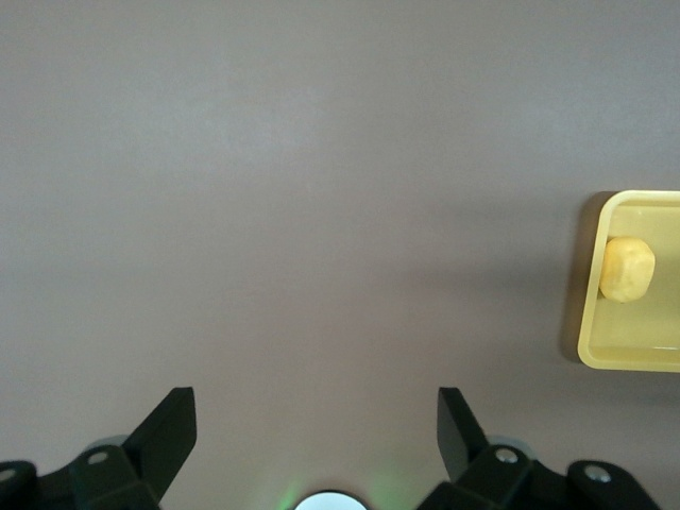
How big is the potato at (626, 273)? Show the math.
Physical size: about 8.9 cm
Opposite edges: (622, 302), (633, 236)
Size in pixels = sqrt((633 - 622)^2 + (302 - 236)^2) = 67 px
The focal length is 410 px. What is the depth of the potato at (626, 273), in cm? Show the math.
Depth = focal length * physical size / size in pixels = 410 * 8.9 / 67 = 54.5 cm
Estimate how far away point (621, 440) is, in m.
0.643
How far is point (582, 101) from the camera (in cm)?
54.1
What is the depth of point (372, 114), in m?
0.564
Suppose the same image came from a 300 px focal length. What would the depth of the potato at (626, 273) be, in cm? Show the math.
Depth = focal length * physical size / size in pixels = 300 * 8.9 / 67 = 39.9 cm
